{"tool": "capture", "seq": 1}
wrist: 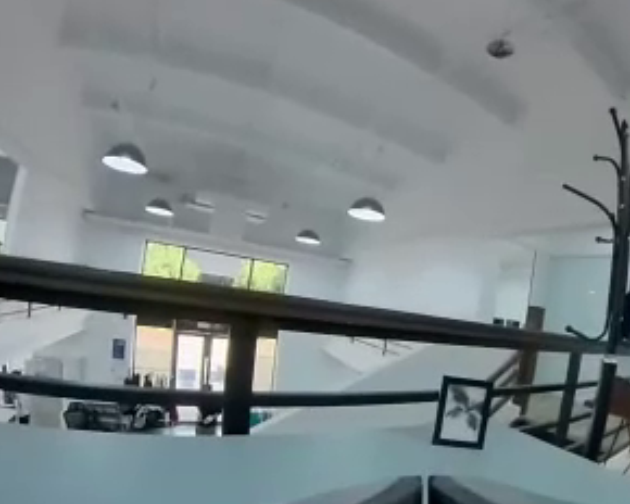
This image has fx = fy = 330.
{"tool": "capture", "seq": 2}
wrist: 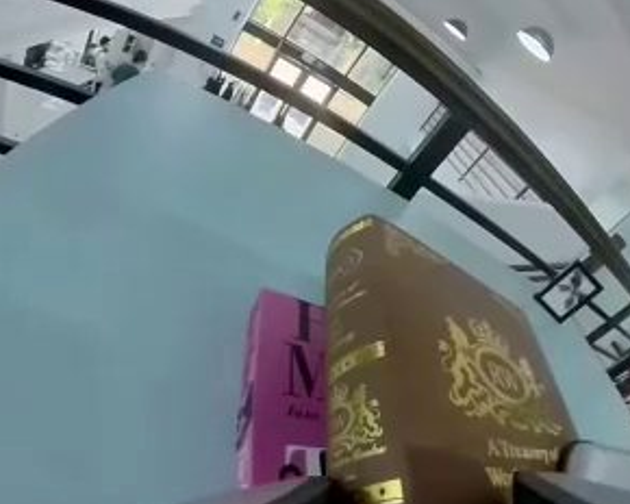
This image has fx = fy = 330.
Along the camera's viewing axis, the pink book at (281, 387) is 0.18 m out.
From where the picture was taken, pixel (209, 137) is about 0.44 m away.
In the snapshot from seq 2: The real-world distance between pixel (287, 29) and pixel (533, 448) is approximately 7.32 m.
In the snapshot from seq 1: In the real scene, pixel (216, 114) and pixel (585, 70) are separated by 4.84 m, point to point.
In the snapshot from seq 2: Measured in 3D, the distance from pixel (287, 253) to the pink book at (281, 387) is 0.17 m.
